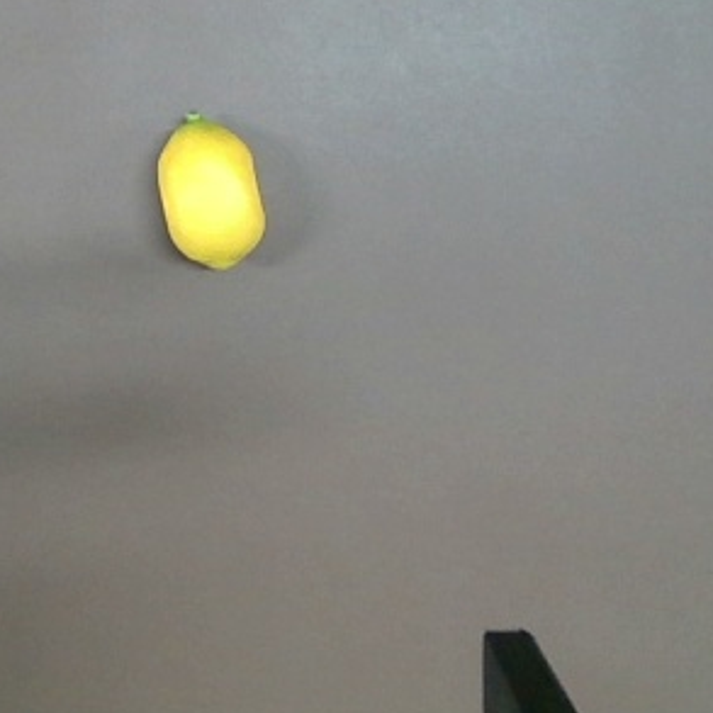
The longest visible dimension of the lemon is 9.1 cm.
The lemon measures 5.5 cm across.
